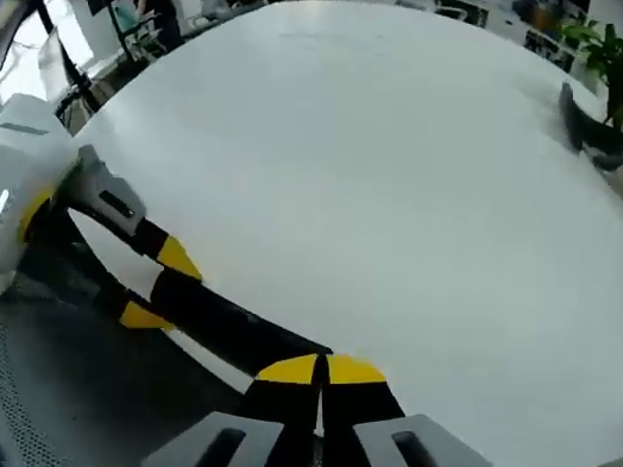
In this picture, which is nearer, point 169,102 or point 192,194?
point 192,194

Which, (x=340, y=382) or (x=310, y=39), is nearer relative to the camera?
(x=340, y=382)

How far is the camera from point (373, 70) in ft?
1.03

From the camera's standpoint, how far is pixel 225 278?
184 millimetres

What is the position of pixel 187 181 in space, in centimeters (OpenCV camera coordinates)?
(-13.3, -5.6, 24.1)

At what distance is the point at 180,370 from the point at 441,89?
44.2cm

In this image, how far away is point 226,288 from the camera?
0.592 feet

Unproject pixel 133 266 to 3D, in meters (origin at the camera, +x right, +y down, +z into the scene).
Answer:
(-0.175, 0.033, 0.201)

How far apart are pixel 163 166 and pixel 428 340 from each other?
0.33 metres

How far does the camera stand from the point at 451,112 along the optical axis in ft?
0.83

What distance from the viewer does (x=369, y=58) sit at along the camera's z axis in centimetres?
34.1

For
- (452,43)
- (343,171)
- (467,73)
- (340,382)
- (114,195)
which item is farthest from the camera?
(452,43)

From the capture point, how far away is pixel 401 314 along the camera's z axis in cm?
15.6

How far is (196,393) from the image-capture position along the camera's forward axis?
14.1 centimetres

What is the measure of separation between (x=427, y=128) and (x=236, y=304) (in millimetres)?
258

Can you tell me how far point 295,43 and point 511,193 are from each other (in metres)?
0.48

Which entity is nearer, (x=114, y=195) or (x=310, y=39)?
(x=114, y=195)

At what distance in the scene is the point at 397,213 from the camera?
0.19 meters

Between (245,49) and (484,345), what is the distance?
24.93 inches

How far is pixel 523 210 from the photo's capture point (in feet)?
0.58

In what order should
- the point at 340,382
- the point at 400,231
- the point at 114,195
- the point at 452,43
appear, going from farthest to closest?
the point at 452,43, the point at 400,231, the point at 114,195, the point at 340,382

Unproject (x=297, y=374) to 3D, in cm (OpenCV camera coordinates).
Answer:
(-0.5, 5.2, 8.1)

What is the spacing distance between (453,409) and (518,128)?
346 millimetres
